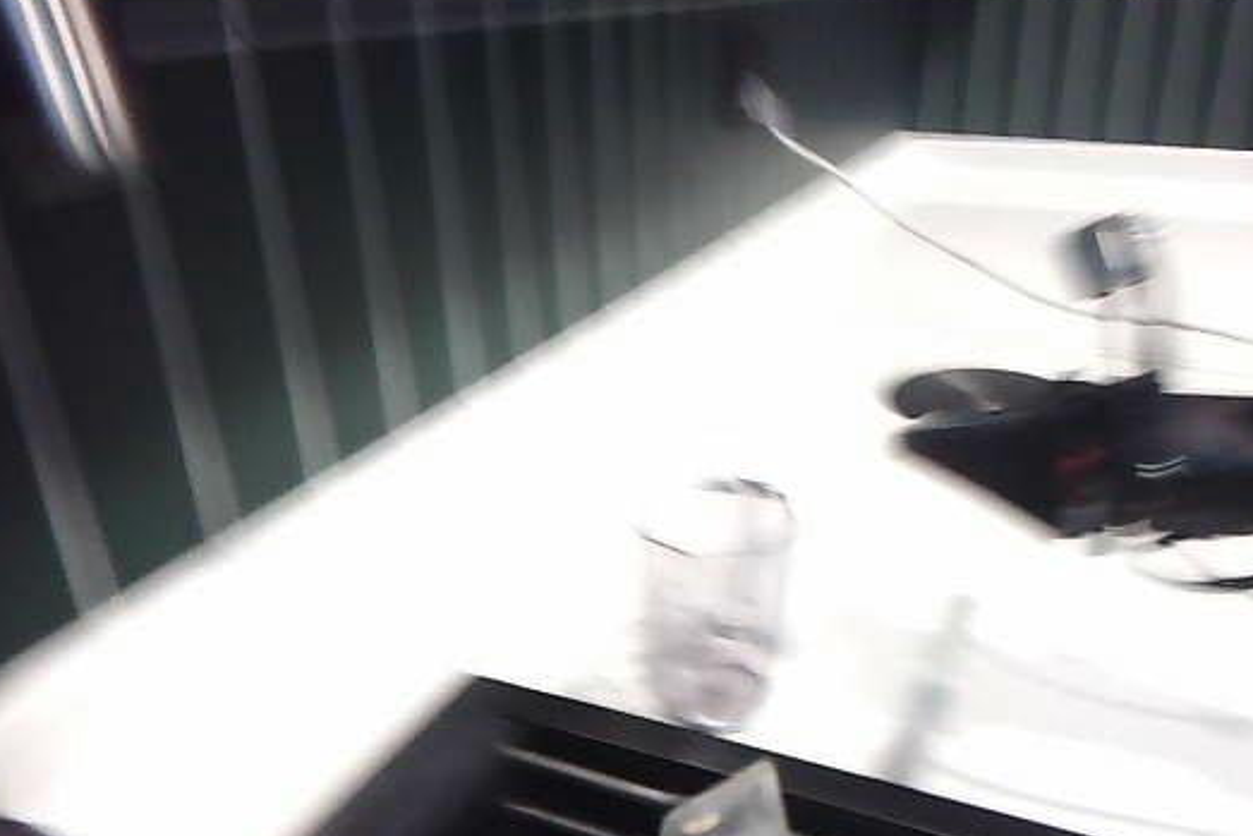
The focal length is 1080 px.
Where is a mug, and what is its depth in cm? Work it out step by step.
Pixel: (712, 597)
Edge pixels: (693, 728), (723, 475)
Span in pixels = sqrt((723 - 693)**2 + (728 - 475)**2) = 255 px
True span ~ 12.4 cm
Distance = focal length * true span / span in pixels = 1080 * 12.4 / 255 = 52.5 cm
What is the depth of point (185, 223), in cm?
50.6
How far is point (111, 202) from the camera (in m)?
0.469
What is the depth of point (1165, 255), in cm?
134.3
